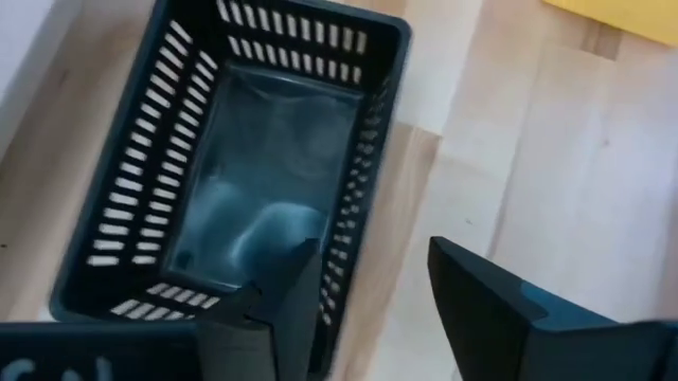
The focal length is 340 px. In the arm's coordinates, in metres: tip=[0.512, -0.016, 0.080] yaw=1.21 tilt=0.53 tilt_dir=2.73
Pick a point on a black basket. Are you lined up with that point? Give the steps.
Black basket: at (236, 174)
Spot straight below the gripper: (364, 254)
Gap right in the image ≈ -0.067 m
Gap up in the image ≈ 0.045 m
Image right, in the arm's axes = (cos(yaw), sin(yaw)) = (cos(1.21), sin(1.21)) = (0.353, 0.936)
Image up, in the arm's axes = (-sin(yaw), cos(yaw)) = (-0.936, 0.353)
Move = gap right × image right + gap up × image up = -0.067 × (0.353, 0.936) + 0.045 × (-0.936, 0.353) = (-0.066, -0.047) m
Target = tip + move = (0.512, -0.016) + (-0.066, -0.047) = (0.446, -0.063) m
Distance to move = √((-0.066)² + (-0.047)²) = 0.081 m
Lined up (within 0.02 m)? 0.081 ≥ 0.02, so no
